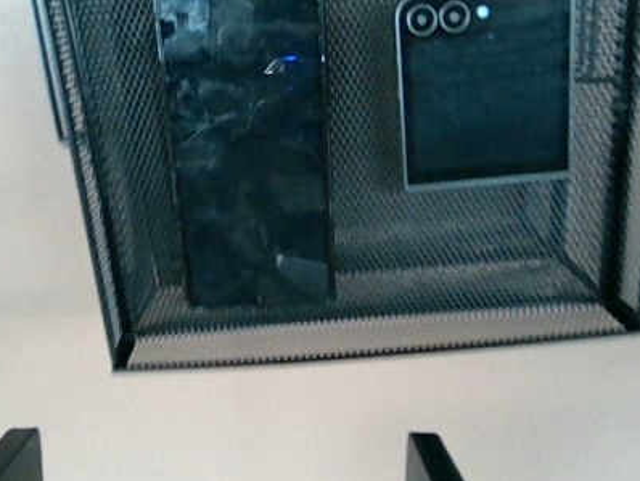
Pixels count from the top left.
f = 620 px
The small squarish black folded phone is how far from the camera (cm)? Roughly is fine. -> Around 26 centimetres.
